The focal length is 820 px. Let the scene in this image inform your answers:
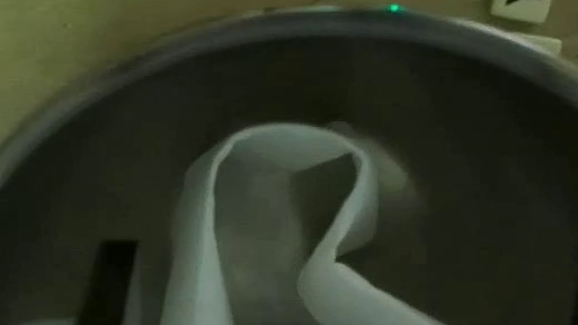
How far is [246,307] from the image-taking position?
0.312m

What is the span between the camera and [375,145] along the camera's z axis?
30.3 cm

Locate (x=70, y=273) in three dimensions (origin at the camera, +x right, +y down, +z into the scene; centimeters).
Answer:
(-7.4, 3.7, 26.8)

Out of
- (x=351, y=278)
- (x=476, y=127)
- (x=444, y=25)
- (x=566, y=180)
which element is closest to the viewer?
(x=444, y=25)

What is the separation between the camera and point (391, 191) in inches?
12.15

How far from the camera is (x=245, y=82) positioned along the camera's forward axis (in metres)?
0.282

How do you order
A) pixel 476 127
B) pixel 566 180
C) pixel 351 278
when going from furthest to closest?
pixel 476 127
pixel 566 180
pixel 351 278

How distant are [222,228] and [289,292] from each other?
5.0 cm

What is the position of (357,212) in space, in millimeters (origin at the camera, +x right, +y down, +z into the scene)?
(17, 13, 211)

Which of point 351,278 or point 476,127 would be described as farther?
point 476,127

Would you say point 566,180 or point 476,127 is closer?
point 566,180

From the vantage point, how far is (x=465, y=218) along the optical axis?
0.304 metres

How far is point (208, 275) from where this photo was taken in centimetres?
23.0

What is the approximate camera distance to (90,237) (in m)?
0.268

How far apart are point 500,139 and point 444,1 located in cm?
5.3

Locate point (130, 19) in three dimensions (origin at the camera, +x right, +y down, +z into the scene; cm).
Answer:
(-5.7, -5.1, 29.1)

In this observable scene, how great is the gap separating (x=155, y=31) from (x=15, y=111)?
0.062 m

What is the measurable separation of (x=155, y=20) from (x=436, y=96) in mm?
102

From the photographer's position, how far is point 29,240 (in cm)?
24.1

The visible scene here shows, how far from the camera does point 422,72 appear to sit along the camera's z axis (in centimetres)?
28.1

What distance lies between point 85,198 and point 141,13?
0.075 metres

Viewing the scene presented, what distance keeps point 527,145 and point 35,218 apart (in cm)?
15.4
